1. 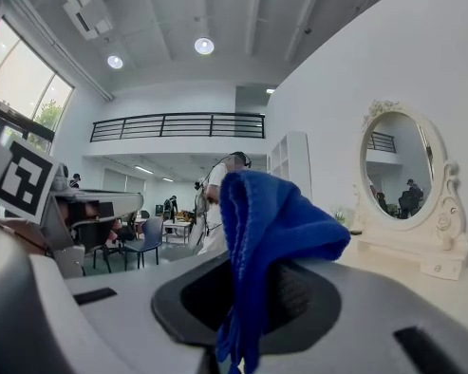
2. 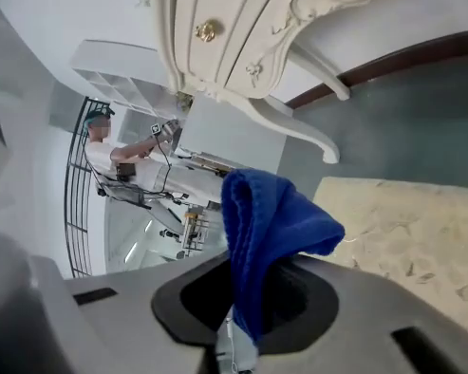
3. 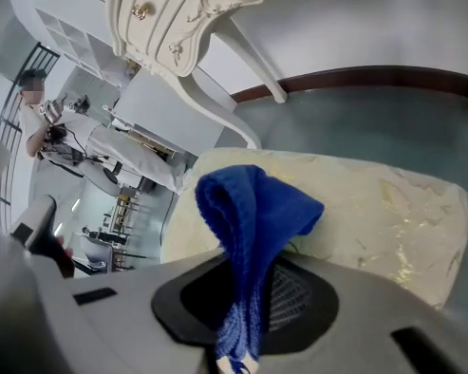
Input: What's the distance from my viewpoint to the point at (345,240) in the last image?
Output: Estimated at 7 cm.
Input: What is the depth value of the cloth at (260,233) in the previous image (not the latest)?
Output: Estimated at 8 cm.
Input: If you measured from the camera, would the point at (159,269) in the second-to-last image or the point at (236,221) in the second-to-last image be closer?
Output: The point at (159,269) in the second-to-last image.
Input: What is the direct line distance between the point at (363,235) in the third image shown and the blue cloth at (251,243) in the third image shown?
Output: approx 7 cm
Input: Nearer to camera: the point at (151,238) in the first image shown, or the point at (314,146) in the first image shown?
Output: The point at (314,146) in the first image shown, by the look of it.
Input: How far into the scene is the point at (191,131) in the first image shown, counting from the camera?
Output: It's about 404 cm away.
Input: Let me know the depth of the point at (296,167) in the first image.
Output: Roughly 149 cm.
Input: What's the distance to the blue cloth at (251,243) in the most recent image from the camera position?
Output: About 8 cm.
